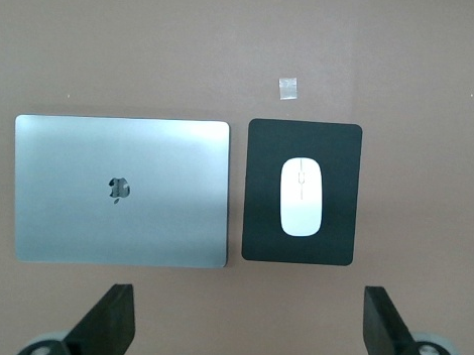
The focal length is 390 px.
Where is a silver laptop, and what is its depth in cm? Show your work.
Pixel: (115, 191)
Edges: (15, 187), (227, 194)
Size in the image = √((227 - 15)² + (194 - 187)²) = 212 px
Real size ≈ 30.0 cm
Distance = focal length · real size / size in the image = 390 · 30.0 / 212 = 55.2 cm
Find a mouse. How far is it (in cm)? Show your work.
Pixel: (302, 179)
Edges: (301, 157), (301, 236)
Size in the image = 236 - 157 = 79 px
Real size ≈ 11.3 cm
Distance = focal length · real size / size in the image = 390 · 11.3 / 79 = 55.8 cm
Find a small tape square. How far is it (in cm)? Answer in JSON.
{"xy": [287, 85], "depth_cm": 55.2}
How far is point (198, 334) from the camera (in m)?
0.569
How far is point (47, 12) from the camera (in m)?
0.544
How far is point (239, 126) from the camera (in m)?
0.555
